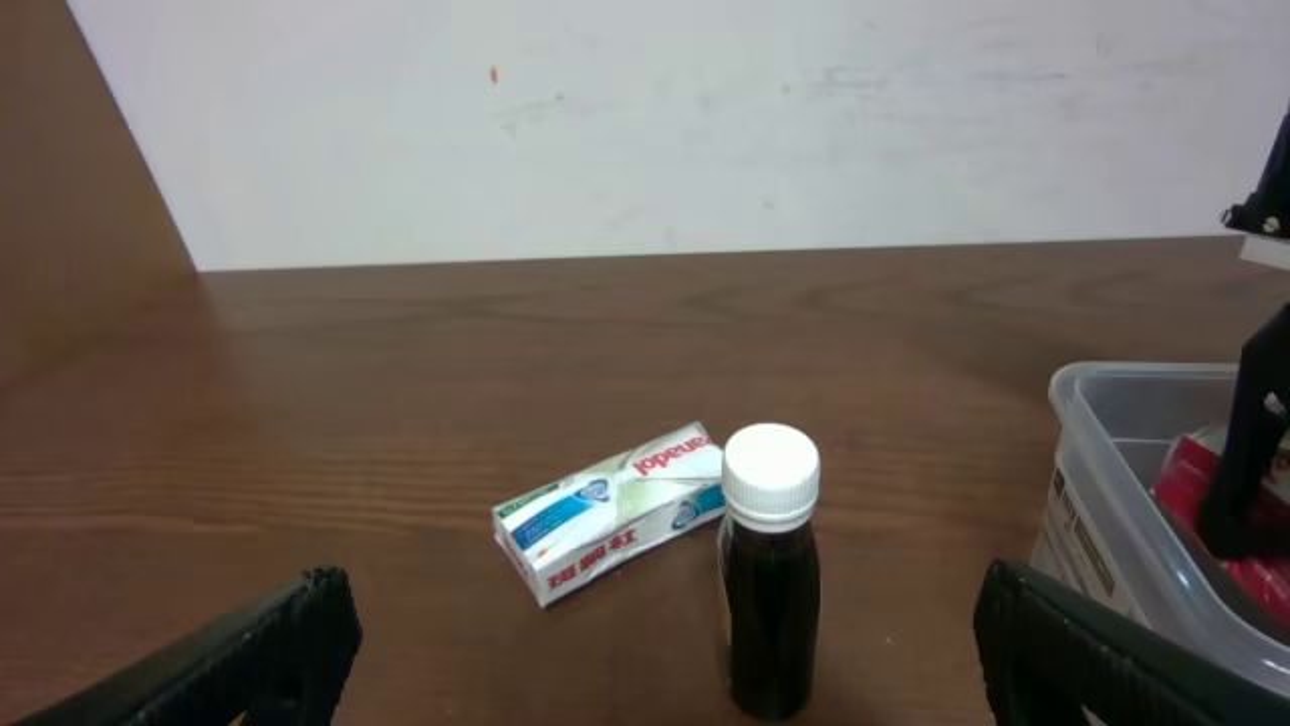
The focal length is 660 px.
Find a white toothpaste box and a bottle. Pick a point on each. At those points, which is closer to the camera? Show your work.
White toothpaste box: at (585, 523), depth ≈ 28.8 cm
Bottle: at (768, 561), depth ≈ 20.0 cm
Depths: 20.0 < 28.8
Answer: bottle
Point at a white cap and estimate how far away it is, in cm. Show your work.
Position in the image: (772, 456)
Edge pixels: (770, 424), (770, 531)
Size in pixels = 531 - 424 = 107 px
Real size ≈ 3.3 cm
Depth = focal length · real size / size in pixels = 660 · 3.3 / 107 = 20.4 cm
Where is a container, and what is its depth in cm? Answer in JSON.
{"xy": [1131, 404], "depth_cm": 24.6}
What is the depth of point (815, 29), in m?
0.51
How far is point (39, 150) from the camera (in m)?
0.54
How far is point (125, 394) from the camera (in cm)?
48.6
